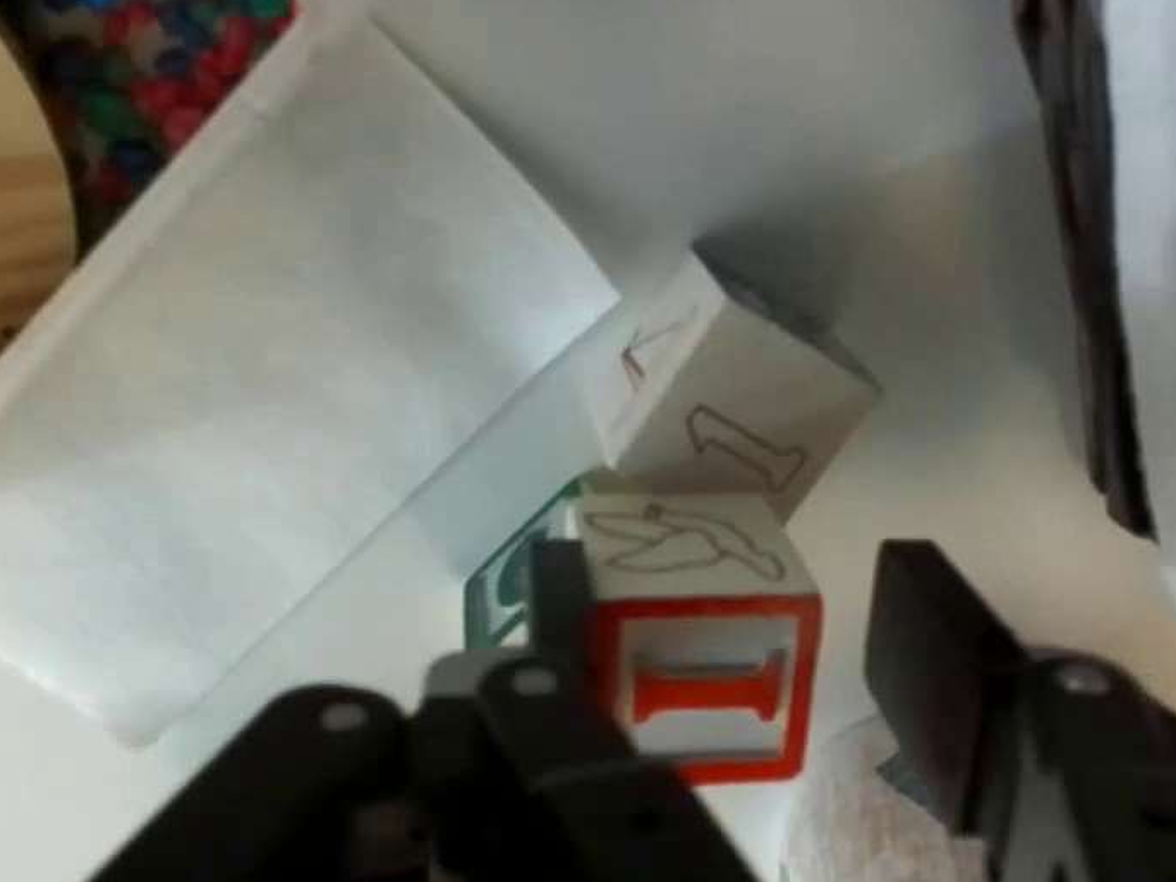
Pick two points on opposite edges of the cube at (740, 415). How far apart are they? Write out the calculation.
True size ≈ 3.6 cm
Opposite edges: (631, 333), (820, 475)
Size in pixels = √((820 − 631)² + (475 − 333)²) = 236 px
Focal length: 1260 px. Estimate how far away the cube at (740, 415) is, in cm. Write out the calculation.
Distance = focal length × true size ÷ size in pixels = 1260 × 3.6 ÷ 236 = 19.2 cm
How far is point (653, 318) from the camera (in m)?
0.196
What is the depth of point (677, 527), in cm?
17.0
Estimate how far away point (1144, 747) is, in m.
0.110
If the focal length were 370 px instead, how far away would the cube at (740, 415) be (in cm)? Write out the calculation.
Distance = focal length × true size ÷ size in pixels = 370 × 3.6 ÷ 236 = 5.6 cm
